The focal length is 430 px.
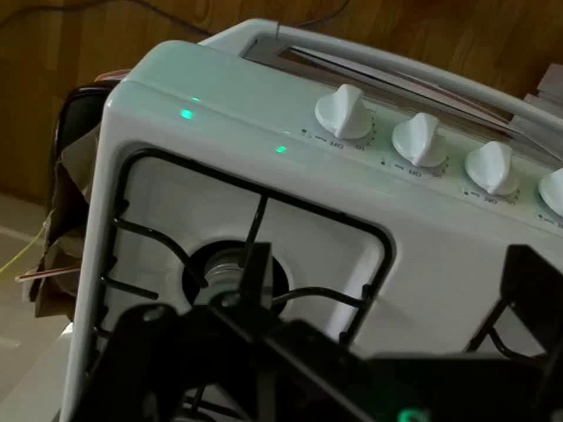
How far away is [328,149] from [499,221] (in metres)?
0.146

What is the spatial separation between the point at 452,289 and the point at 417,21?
92.3 centimetres

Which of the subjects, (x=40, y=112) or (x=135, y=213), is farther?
(x=40, y=112)

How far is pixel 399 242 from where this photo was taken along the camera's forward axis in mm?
337

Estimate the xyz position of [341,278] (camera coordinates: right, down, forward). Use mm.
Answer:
(52, 58, 367)

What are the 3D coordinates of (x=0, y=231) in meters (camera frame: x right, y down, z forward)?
(-0.838, 0.063, 1.332)

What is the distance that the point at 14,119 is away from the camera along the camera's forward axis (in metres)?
1.370

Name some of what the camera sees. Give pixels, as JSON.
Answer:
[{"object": "oven handle", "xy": [424, 73]}]

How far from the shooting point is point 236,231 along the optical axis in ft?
1.187

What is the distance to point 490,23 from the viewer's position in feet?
3.431

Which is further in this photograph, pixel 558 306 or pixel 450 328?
pixel 450 328

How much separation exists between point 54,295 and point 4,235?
791mm

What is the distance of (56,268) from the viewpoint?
0.632m

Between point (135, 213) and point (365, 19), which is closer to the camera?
point (135, 213)

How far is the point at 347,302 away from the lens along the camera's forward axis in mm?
363

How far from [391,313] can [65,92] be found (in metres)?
1.267

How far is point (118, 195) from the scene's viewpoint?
357 millimetres

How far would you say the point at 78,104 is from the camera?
700 mm
